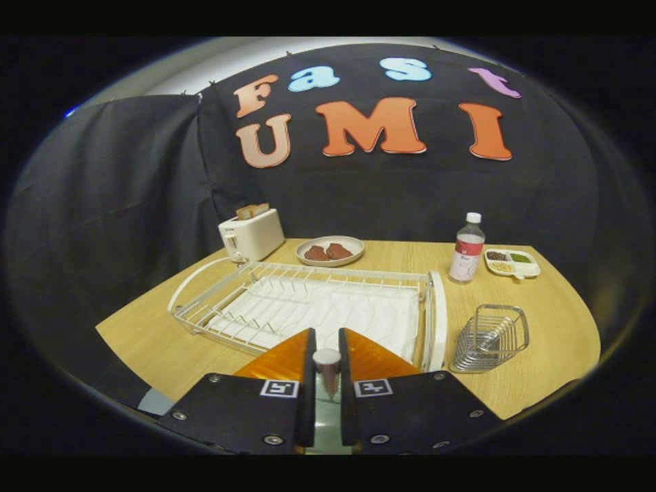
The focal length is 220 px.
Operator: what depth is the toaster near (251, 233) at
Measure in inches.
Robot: About 23.7 inches
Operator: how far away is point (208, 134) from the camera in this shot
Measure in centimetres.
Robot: About 80.8 centimetres
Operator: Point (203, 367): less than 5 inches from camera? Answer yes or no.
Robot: No
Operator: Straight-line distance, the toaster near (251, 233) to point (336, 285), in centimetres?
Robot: About 29.7 centimetres
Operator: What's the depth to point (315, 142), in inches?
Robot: About 26.4 inches
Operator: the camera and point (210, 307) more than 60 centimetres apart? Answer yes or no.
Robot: No
